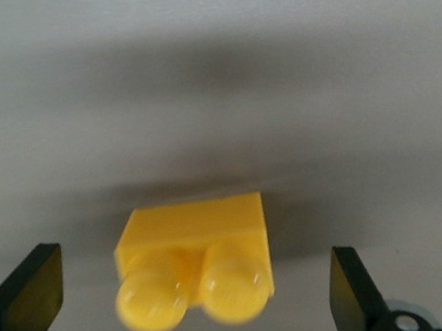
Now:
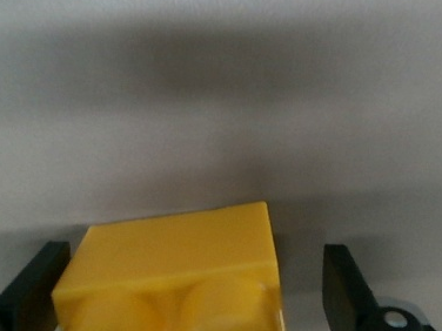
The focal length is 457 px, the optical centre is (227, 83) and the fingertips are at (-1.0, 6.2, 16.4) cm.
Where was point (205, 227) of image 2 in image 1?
[216, 208]
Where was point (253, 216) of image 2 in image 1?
[250, 202]
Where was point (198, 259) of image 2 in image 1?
[212, 228]
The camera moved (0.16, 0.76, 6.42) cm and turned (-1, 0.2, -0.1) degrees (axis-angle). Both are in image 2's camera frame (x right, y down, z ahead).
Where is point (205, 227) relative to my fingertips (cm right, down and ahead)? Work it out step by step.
In image 1: (216, 208)
Lens distortion: small
Without the rotation = (216, 208) rotated by (1, -0.2, 0.1) degrees = (214, 199)
Disparity in y = 199 - 227 = -28 px
Pixels from centre = 199 - 83 = 116 px
Depth = (focal length · move down - pixels from centre · move ahead) / disparity = (457 · 0.76 - 116 · 6.42) / (-28) = (347.32 - 744.72) / (-28) = -397.4 / (-28) = 14.2 cm
Right of the camera = (x - centre x) · depth / focal length = (205 - 227) · 14.2 / 457 = -0.7 cm
Down from the camera = (y - centre y) · depth / focal length = (227 - 83) · 14.2 / 457 = 4.5 cm
Offset = (right, down, depth) - fingertips = (-0.7, 4.5, 14.2) - (-1.0, 6.2, 16.4) = (0.3, -1.7, -2.2) cm
If I closed now, would that point be between the fingertips? no
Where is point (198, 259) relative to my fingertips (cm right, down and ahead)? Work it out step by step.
In image 1: (212, 228)
Lens distortion: small
Without the rotation = (212, 228) rotated by (1, -0.2, 0.1) degrees = (210, 219)
Disparity in y = 219 - 259 = -40 px
Pixels from centre = 219 - 83 = 136 px
Depth = (focal length · move down - pixels from centre · move ahead) / disparity = (457 · 0.76 - 136 · 6.42) / (-40) = (347.32 - 873.12) / (-40) = -525.8 / (-40) = 13.1 cm
Right of the camera = (x - centre x) · depth / focal length = (198 - 227) · 13.1 / 457 = -0.8 cm
Down from the camera = (y - centre y) · depth / focal length = (259 - 83) · 13.1 / 457 = 5.0 cm
Offset = (right, down, depth) - fingertips = (-0.8, 5.0, 13.1) - (-1.0, 6.2, 16.4) = (0.2, -1.2, -3.3) cm
If I closed now, would that point be between the fingertips? maybe
